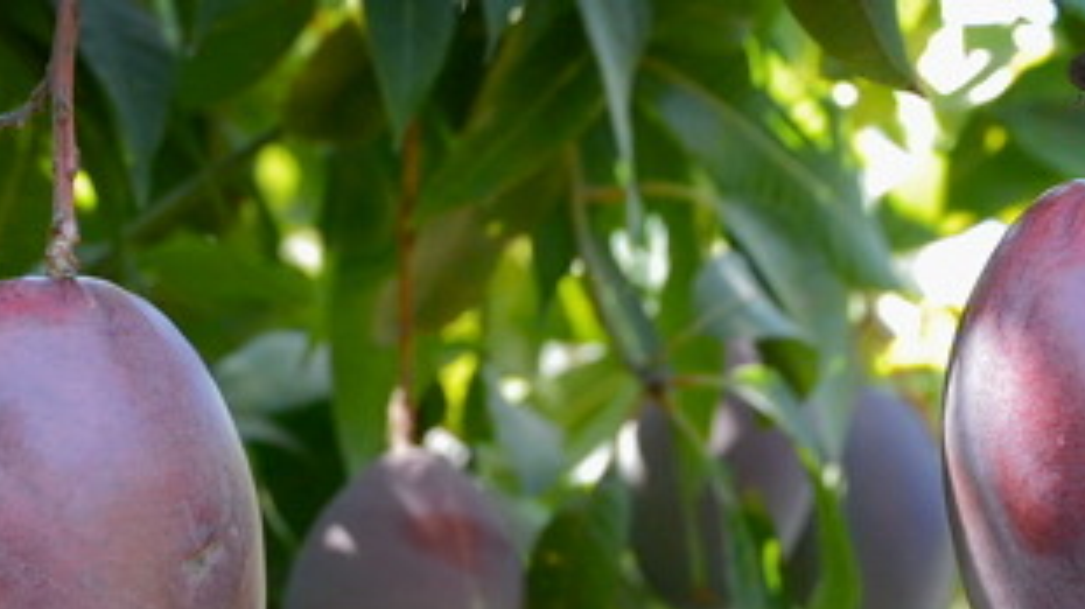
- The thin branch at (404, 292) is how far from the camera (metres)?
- 1.356 metres
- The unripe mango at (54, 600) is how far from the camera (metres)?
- 0.898 metres
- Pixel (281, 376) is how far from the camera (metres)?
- 1.518 metres
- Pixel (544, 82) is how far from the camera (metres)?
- 1.304 metres
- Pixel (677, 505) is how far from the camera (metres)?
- 1.440 metres
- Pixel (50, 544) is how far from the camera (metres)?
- 0.900 metres
